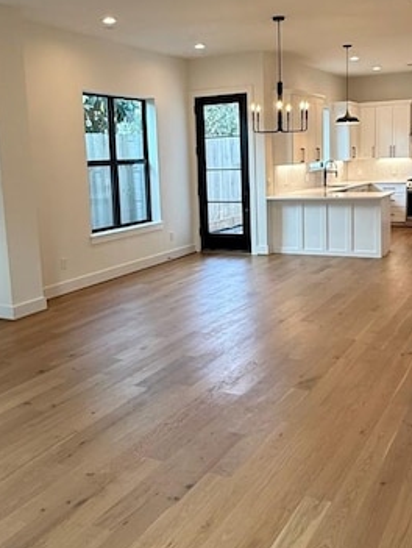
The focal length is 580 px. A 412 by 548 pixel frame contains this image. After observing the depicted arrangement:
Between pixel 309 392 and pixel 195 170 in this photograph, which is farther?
pixel 195 170

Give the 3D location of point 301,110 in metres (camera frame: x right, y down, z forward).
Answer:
(1.28, -2.20, 7.58)

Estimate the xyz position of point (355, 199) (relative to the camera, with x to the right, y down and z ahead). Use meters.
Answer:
(1.96, -1.00, 7.52)

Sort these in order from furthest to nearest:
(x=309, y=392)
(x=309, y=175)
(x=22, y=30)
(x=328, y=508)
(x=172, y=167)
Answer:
1. (x=309, y=175)
2. (x=172, y=167)
3. (x=22, y=30)
4. (x=309, y=392)
5. (x=328, y=508)

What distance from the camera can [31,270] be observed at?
568 centimetres

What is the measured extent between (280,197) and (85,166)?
9.25 feet

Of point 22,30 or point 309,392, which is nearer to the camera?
point 309,392

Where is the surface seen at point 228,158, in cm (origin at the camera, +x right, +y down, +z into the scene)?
(34, -171, 835)

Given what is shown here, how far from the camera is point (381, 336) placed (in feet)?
14.9

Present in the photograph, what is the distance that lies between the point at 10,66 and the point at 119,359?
2.98 meters

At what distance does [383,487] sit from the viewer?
2541 millimetres

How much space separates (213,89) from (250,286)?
3.34 metres

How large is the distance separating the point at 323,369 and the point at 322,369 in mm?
10

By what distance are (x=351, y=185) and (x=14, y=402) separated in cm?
798

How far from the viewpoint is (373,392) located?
11.5ft

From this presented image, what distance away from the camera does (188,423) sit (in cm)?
321

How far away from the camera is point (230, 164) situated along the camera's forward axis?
836 cm

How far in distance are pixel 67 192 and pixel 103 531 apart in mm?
4617

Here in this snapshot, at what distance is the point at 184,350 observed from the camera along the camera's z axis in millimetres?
4379

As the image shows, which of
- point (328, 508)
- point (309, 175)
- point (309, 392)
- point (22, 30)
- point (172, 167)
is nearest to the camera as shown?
point (328, 508)

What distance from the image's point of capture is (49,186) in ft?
20.1

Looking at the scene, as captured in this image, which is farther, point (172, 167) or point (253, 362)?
point (172, 167)

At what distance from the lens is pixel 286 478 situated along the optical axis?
2646mm
